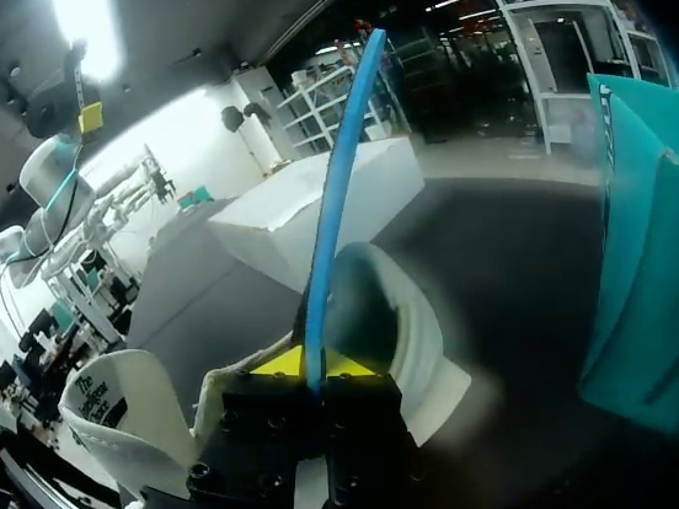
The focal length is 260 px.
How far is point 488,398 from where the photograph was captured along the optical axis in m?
0.135

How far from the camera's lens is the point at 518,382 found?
132 millimetres

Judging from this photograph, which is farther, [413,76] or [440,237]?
[413,76]

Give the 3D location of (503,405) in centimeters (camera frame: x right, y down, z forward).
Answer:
(11.2, 9.9, 12.6)

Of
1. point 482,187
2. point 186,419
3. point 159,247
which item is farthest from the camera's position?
point 159,247

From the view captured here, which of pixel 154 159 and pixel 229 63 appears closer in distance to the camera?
pixel 154 159

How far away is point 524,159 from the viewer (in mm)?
1855

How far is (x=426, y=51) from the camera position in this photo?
132.84 inches

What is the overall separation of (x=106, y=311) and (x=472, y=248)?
439.1cm

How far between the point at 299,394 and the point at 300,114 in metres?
5.110

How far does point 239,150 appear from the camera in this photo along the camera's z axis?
4.189 meters

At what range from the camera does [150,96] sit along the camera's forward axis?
3001 millimetres

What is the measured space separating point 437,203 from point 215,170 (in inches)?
177.90

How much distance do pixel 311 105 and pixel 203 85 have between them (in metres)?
2.174

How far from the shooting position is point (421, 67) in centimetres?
374.3

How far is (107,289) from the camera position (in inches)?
104.52

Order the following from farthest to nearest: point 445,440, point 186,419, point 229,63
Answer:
point 229,63
point 186,419
point 445,440

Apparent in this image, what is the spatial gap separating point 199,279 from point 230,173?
4230 mm

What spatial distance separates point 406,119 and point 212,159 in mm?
3244

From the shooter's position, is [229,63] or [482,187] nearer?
[482,187]

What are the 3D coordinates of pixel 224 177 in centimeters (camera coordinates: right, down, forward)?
(-201.1, -136.5, 412.7)

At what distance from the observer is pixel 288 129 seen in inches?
181.31

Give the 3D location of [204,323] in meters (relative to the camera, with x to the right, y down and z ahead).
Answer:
(-0.220, 0.116, 0.377)
